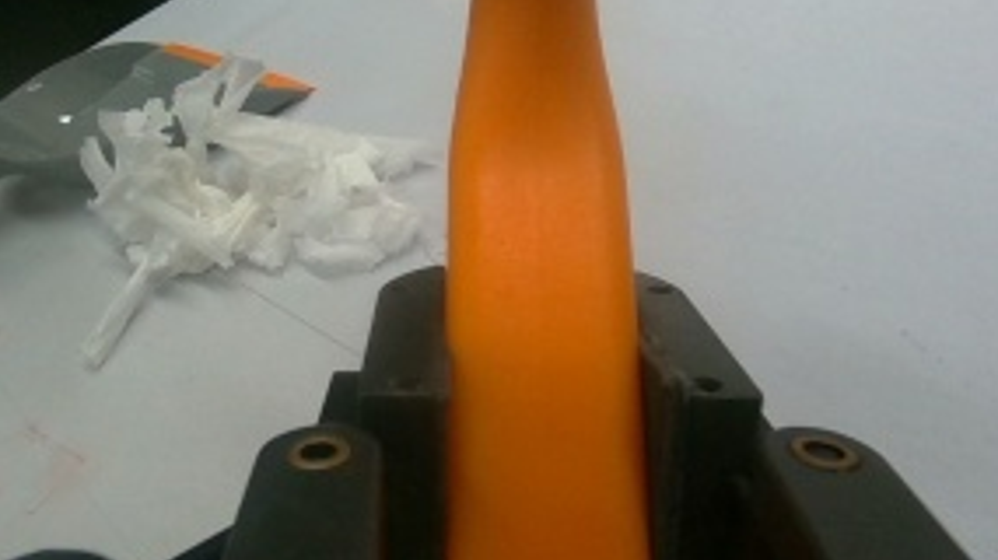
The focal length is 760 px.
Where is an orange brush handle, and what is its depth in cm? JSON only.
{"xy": [548, 540], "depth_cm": 7.8}
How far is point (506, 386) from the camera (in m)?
0.08
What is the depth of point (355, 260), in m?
0.30
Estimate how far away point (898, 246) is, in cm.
23.4
